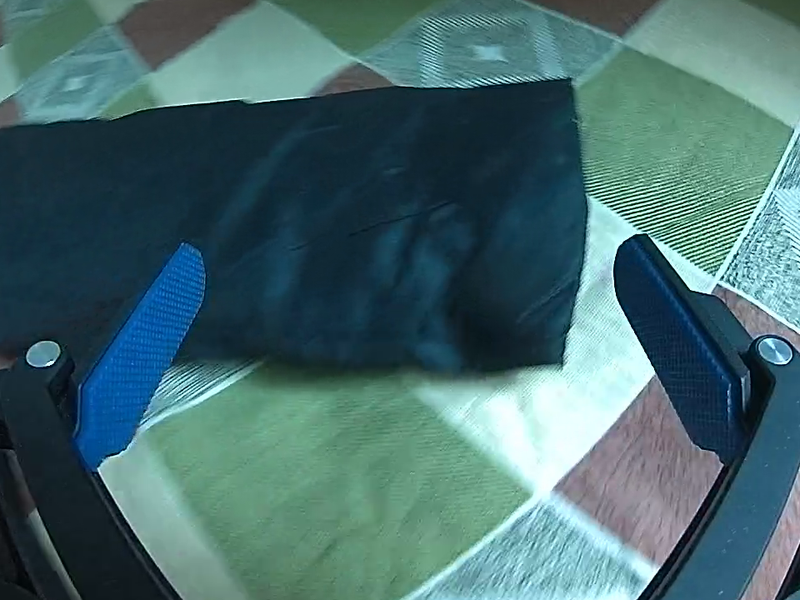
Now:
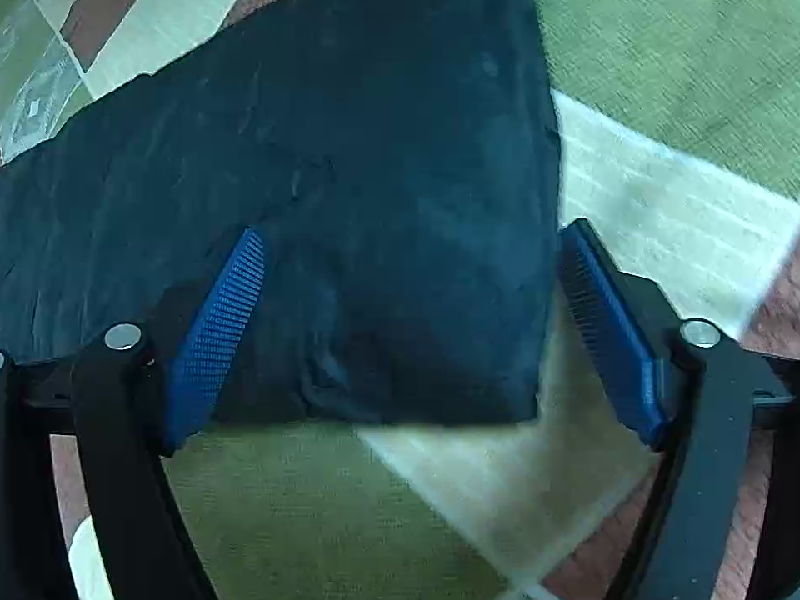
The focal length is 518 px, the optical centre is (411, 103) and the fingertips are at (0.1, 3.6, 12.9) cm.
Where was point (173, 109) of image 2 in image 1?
[299, 138]
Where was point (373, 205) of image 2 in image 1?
[483, 224]
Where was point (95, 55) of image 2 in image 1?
[163, 62]
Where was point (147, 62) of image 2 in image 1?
[233, 90]
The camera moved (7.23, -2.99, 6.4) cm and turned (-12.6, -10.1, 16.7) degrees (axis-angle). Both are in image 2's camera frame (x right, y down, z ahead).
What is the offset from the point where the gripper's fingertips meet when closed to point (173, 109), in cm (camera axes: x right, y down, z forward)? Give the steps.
In image 1: (299, 138)
Lens distortion: too large to triangulate
Depth by eye: about 18.2 cm
Right of the camera: about -9.0 cm
Down from the camera: about 0.2 cm
From the fingertips = (right, down, depth) - fingertips = (-9.0, 0.2, 18.2) - (0.1, 3.6, 12.9) = (-9.1, -3.4, 5.3) cm
Between the fingers? no
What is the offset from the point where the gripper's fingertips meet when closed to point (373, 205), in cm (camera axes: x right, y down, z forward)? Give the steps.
In image 1: (483, 224)
Lens distortion: small
Without the rotation = (483, 224) rotated by (12.6, 10.1, -16.7) degrees = (592, 72)
Disparity in x = 592 - 373 = 219 px
Pixels from centre = 592 - 411 = 181 px
Depth = (focal length * move right - pixels from centre * move ahead) / disparity = (518 * 7.23 - 181 * 6.4) / 219 = (3745.14 - 1158.4) / 219 = 2586.74 / 219 = 11.8 cm
Right of the camera = (x - centre x) * depth / focal length = (373 - 411) * 11.8 / 518 = -0.9 cm
Down from the camera = (y - centre y) * depth / focal length = (205 - 103) * 11.8 / 518 = 2.3 cm
From the fingertips = (right, down, depth) - fingertips = (-0.9, 2.3, 11.8) - (0.1, 3.6, 12.9) = (-1.0, -1.3, -1.1) cm
Between the fingers? maybe
